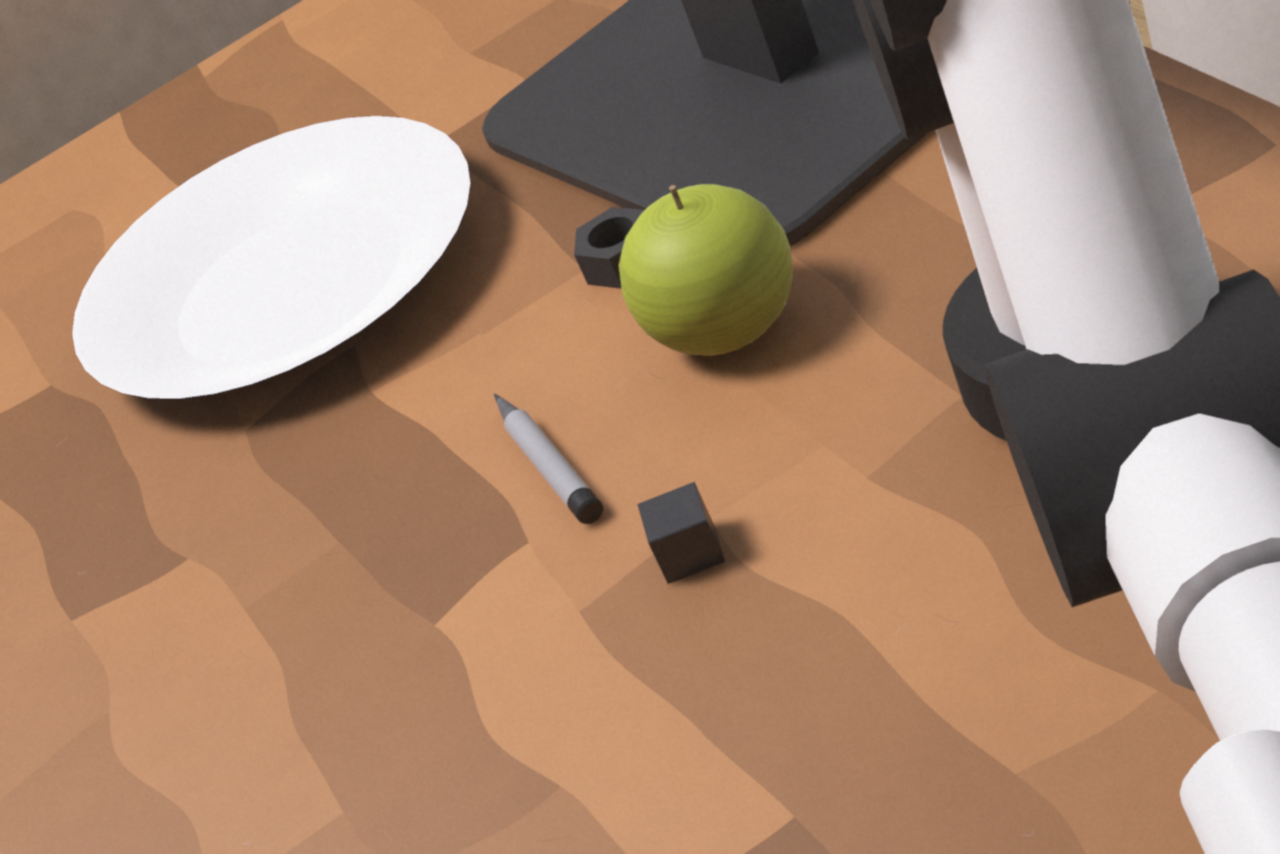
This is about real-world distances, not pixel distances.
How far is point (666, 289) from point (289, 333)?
22.2cm

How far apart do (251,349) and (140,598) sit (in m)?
0.146

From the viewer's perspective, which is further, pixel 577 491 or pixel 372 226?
pixel 372 226

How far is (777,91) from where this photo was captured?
0.966 metres

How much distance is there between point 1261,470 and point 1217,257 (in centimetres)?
29.2

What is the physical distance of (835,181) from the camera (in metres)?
0.900

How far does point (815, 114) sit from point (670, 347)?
0.157 metres

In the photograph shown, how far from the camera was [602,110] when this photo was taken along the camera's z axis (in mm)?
1004

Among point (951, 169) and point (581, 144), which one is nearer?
point (951, 169)

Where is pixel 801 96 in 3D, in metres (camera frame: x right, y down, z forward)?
(0.071, -0.146, 0.956)

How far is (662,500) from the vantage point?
0.771m

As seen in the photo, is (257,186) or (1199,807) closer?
(1199,807)

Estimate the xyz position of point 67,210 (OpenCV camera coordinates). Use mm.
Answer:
(-300, -113, 1132)

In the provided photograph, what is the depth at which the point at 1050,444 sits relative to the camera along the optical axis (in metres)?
0.546

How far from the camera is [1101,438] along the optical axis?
54.4 centimetres

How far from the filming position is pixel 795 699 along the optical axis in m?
0.711

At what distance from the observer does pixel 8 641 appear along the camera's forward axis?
87.7 cm

